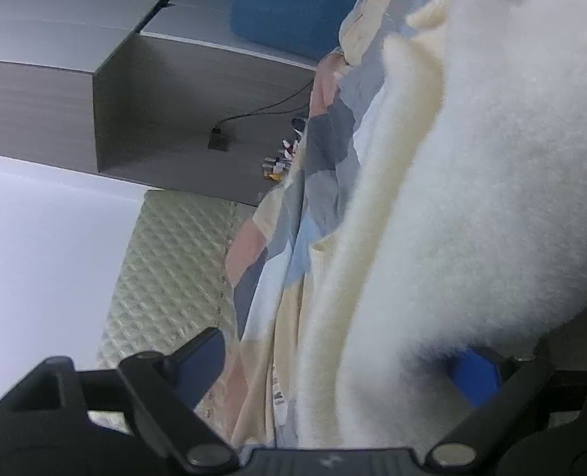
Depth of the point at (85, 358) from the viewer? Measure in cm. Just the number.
115.3
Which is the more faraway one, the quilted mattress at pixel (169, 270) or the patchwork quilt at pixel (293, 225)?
quilted mattress
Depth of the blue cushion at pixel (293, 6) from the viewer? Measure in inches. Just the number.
51.8
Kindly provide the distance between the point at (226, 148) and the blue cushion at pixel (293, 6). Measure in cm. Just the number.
66.3
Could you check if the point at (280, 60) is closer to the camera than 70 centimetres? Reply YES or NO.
NO
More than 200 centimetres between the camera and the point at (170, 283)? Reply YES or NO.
NO
